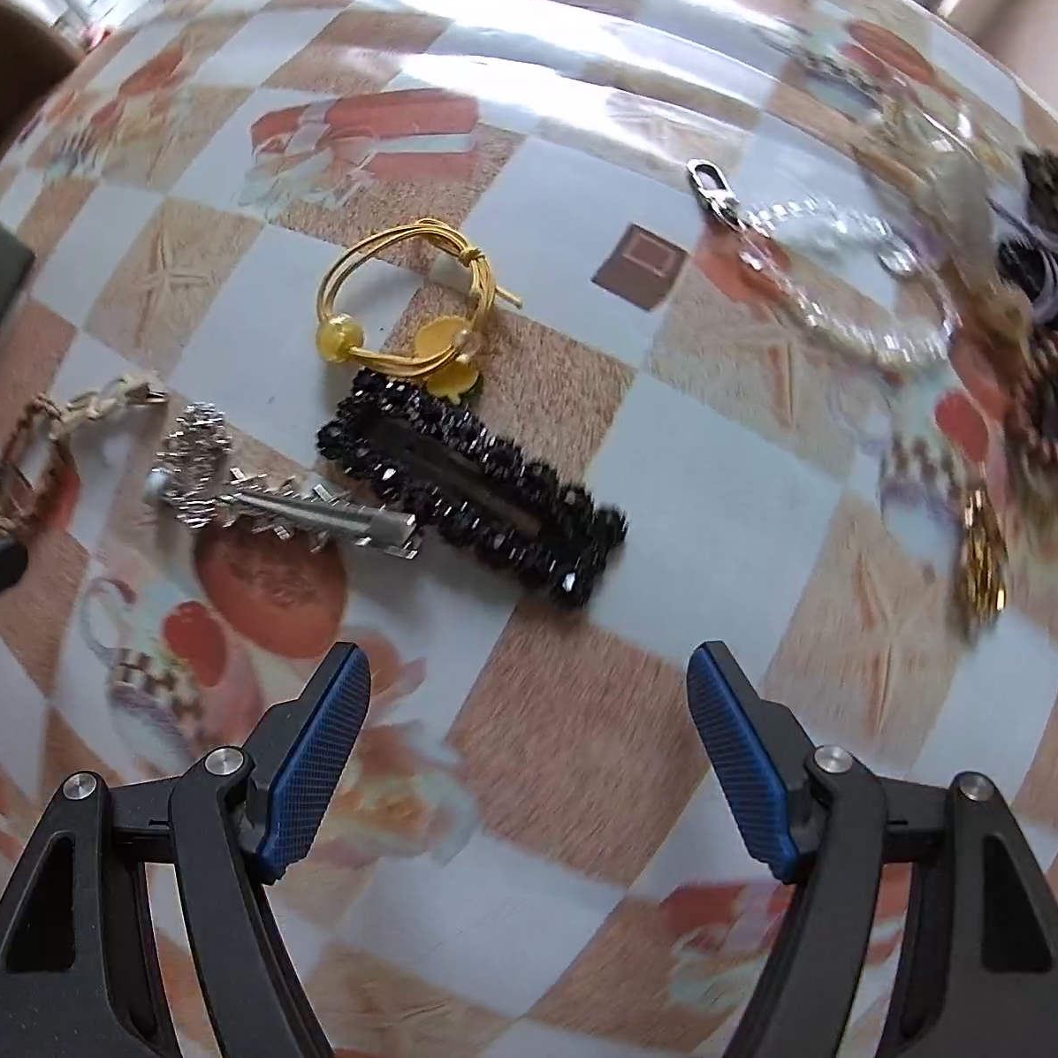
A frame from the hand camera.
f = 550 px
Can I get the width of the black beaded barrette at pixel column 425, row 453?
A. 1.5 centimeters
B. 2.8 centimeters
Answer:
B
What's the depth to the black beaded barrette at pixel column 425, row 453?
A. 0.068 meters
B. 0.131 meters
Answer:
B
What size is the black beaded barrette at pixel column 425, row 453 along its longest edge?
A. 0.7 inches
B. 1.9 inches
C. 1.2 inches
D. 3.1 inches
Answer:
D
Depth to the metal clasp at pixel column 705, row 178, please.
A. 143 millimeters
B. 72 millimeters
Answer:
A
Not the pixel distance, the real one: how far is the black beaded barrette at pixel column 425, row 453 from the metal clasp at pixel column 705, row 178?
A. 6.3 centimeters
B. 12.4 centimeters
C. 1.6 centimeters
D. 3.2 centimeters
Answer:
B
